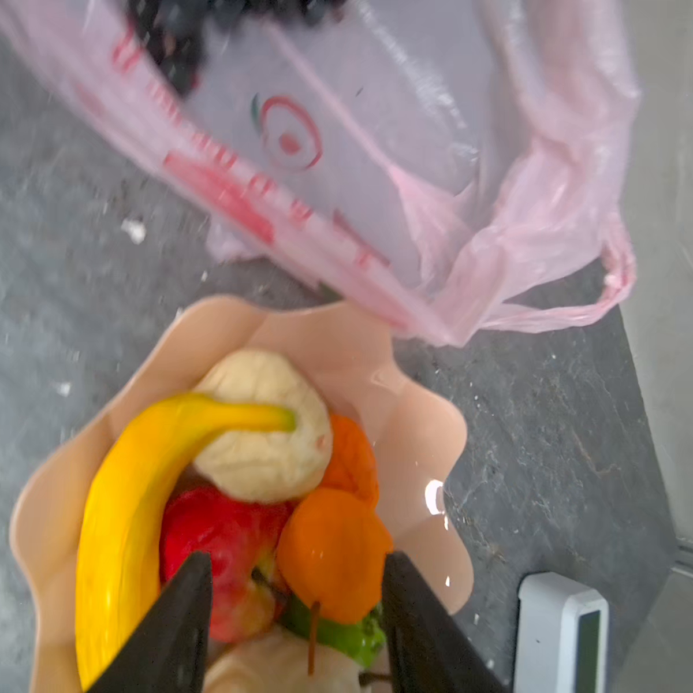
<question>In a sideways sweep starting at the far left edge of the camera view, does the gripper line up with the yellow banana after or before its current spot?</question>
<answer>before</answer>
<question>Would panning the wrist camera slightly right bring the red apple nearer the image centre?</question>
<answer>no</answer>
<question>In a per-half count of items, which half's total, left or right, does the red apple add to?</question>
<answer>left</answer>
